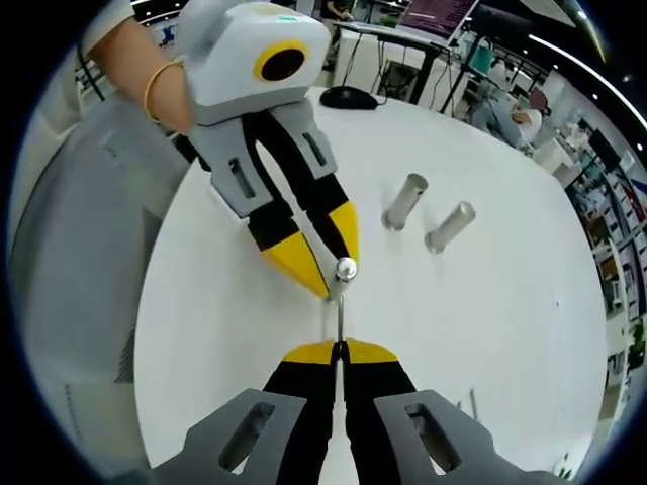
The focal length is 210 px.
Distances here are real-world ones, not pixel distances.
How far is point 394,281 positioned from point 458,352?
0.325 ft

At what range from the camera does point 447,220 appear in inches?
7.22

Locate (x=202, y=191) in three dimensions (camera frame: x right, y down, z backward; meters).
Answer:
(-0.152, -0.063, -0.208)

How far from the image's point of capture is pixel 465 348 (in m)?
0.17

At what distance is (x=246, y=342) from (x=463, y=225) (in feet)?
0.69

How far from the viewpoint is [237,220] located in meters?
0.20

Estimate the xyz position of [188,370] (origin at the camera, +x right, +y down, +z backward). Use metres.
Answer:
(-0.122, 0.104, -0.125)

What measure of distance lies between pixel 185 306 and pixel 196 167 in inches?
7.14

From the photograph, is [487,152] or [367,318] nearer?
[367,318]

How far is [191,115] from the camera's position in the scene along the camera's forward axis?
0.08 meters

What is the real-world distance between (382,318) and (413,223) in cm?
11.3

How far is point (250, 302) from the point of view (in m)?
0.16

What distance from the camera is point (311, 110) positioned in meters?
0.13

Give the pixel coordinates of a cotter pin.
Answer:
[341, 318]

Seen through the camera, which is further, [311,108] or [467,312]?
[467,312]

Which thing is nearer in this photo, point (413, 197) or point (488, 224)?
point (413, 197)

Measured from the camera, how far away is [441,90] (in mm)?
1341

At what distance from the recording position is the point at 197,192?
0.21 metres
